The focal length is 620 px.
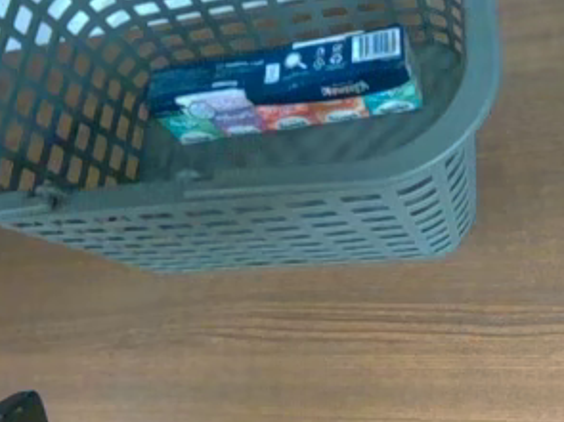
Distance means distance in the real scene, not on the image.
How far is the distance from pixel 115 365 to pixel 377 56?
407mm

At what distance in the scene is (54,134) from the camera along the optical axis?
603mm

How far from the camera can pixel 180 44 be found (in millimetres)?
688

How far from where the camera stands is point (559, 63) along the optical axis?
59.4 centimetres

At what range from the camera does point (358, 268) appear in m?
0.60

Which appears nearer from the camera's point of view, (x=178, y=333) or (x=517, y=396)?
(x=517, y=396)

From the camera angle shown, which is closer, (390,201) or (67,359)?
(390,201)

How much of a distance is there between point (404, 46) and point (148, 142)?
309mm

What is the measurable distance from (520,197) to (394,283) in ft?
0.47

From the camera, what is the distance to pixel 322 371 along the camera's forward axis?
1.890 feet

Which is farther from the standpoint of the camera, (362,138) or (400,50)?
(362,138)

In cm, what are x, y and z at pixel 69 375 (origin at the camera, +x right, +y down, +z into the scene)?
(-21.5, 17.0, 68.6)

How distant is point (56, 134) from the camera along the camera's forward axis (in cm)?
61.5

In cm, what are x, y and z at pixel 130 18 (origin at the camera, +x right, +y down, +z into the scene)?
(-14.9, -19.6, 65.3)

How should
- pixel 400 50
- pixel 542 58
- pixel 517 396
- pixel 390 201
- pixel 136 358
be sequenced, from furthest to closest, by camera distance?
1. pixel 136 358
2. pixel 542 58
3. pixel 400 50
4. pixel 517 396
5. pixel 390 201

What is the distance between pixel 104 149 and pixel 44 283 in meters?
0.19

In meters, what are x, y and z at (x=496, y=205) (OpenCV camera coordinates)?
(0.204, -0.006, 0.567)

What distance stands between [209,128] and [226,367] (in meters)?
0.24

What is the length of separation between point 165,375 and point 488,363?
0.32m

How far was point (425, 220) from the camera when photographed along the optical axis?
1.417 ft

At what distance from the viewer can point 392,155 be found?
12.28 inches

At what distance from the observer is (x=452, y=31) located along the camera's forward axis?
1.904ft

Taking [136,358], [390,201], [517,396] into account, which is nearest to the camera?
[390,201]
